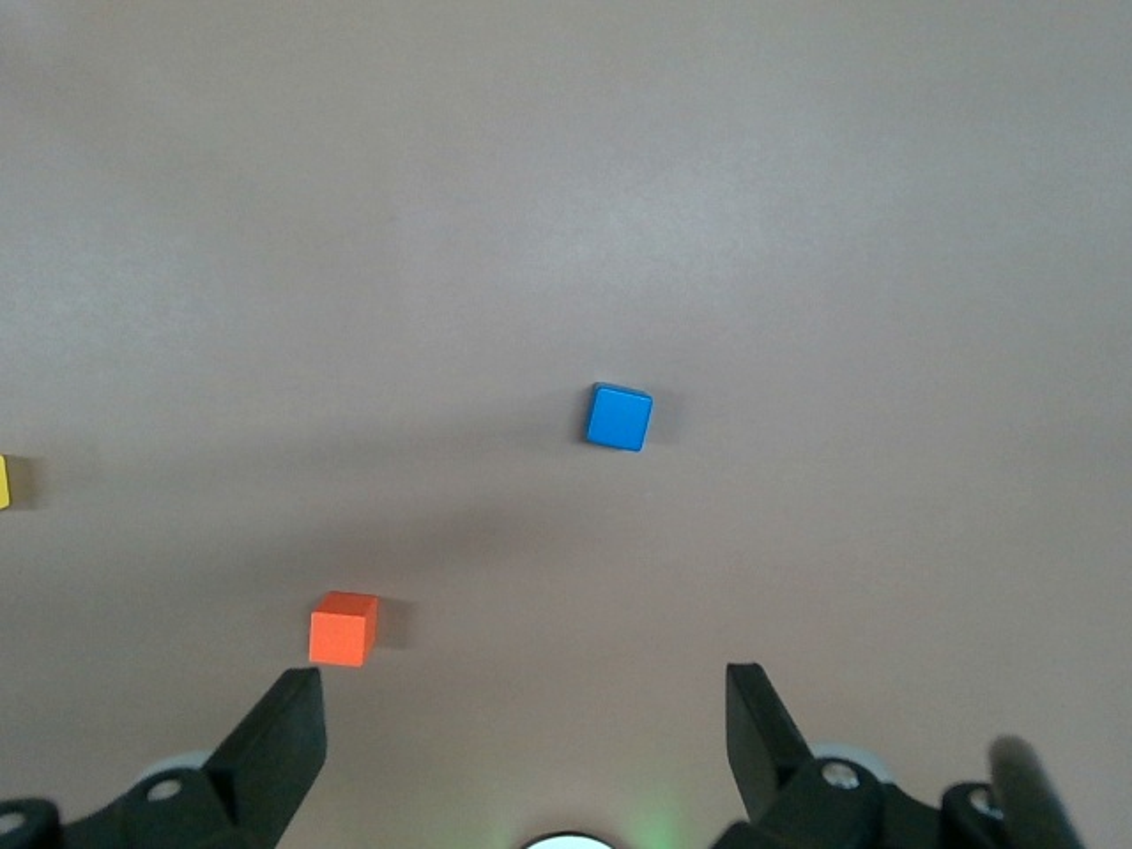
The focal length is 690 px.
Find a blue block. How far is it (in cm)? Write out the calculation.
Position in the image: (621, 416)
Edge pixels: (612, 449), (624, 388)
Size in the image = √((624 − 612)² + (449 − 388)²) = 62 px
True size ≈ 5.4 cm
Depth = focal length × true size ÷ size in the image = 690 × 5.4 ÷ 62 = 60.1 cm
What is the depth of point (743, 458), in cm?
65.7
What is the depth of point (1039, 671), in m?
0.700
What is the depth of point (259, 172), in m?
0.605
